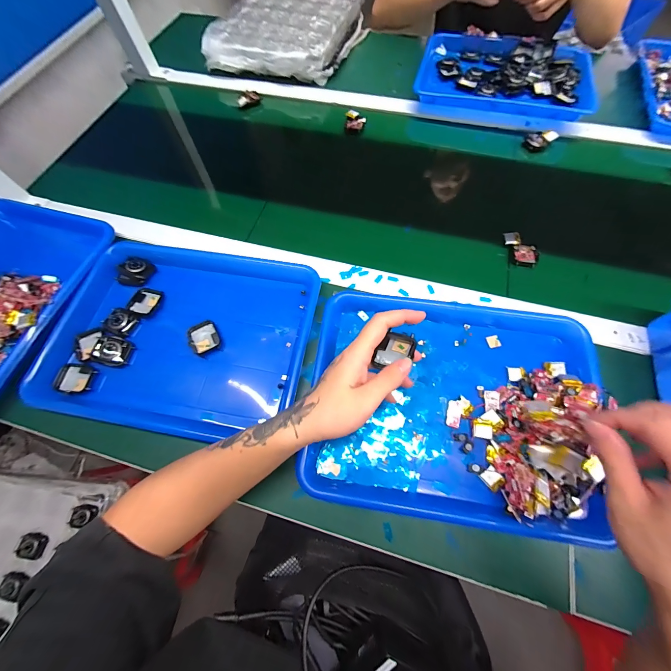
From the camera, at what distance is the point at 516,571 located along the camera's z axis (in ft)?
0.977

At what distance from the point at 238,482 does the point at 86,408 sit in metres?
0.249

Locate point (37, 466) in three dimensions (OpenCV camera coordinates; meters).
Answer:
(-0.651, 0.287, 0.624)

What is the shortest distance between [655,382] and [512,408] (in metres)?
0.191

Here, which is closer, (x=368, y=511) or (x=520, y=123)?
(x=368, y=511)

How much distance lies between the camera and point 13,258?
1.577 ft

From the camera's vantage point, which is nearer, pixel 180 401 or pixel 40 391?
pixel 40 391

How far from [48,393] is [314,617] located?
15.98 inches

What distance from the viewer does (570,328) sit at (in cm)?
35.8

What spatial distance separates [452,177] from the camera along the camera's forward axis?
3.319 ft

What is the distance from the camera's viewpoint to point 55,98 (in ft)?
3.287

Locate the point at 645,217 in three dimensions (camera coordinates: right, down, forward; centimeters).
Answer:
(128.3, -48.7, 118.0)

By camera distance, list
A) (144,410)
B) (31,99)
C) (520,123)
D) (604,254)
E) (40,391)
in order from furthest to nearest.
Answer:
(604,254)
(31,99)
(520,123)
(144,410)
(40,391)

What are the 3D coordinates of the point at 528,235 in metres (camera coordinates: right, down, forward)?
(1.061, -0.551, 1.571)

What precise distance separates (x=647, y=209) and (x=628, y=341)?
1.312m

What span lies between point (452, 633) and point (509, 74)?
0.952m

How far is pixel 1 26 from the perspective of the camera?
0.918 m

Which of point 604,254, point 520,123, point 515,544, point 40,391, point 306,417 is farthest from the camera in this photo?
point 604,254

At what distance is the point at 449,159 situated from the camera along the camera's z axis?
3.192 ft

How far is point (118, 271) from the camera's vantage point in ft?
1.381

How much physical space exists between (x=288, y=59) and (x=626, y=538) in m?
0.858

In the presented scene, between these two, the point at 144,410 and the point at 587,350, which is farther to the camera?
the point at 144,410

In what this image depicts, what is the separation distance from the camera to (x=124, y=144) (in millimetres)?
695
